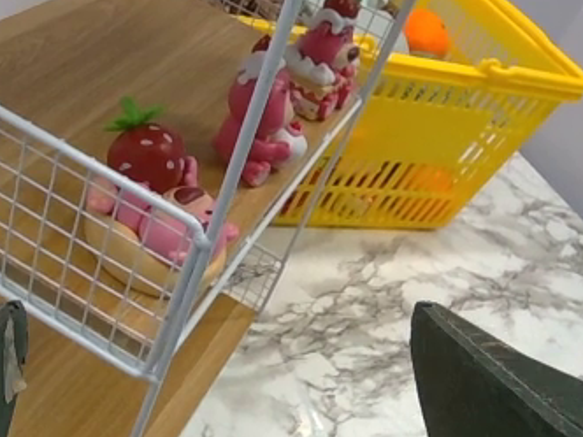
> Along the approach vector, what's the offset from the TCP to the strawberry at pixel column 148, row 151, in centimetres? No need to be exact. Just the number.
11
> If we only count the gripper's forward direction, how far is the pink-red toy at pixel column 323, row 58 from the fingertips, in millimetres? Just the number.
255
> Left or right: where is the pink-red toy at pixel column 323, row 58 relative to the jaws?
right
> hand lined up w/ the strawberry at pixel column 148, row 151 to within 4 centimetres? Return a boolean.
False
